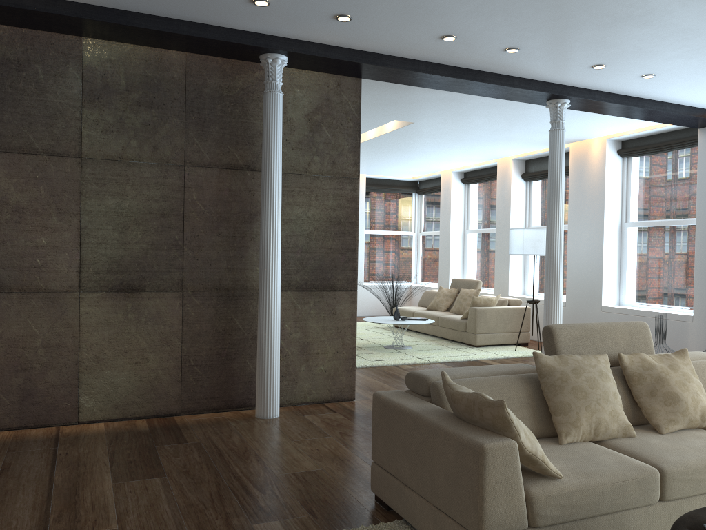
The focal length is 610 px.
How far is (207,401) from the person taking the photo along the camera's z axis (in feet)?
16.4

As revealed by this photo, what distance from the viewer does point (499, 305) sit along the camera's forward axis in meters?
9.26

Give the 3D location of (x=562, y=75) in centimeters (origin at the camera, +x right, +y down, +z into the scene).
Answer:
(191, -173, 559)

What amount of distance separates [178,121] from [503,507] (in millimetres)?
3768

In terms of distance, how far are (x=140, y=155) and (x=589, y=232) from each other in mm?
6473

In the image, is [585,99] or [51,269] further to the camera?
[585,99]

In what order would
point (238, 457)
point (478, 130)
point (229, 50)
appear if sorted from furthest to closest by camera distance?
point (478, 130) → point (229, 50) → point (238, 457)

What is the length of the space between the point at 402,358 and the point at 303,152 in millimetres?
3427

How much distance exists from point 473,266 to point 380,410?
903cm

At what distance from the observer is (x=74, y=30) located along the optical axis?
4.39 metres

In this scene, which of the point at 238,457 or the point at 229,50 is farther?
the point at 229,50

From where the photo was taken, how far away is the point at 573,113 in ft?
23.1

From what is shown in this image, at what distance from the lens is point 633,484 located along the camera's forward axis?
272 centimetres

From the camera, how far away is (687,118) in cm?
673

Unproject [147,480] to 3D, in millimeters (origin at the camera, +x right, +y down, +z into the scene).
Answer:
(-1180, 1240, 3518)

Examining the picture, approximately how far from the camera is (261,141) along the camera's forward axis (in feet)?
16.8

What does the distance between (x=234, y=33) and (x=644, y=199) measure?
6234mm

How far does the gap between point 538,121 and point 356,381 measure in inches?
153

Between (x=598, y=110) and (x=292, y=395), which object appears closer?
(x=292, y=395)

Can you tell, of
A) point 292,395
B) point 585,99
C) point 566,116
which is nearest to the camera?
point 292,395

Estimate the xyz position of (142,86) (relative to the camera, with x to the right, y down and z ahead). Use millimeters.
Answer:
(-1631, -1380, 4735)

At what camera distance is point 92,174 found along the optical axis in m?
4.61

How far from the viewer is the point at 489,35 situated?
15.2ft
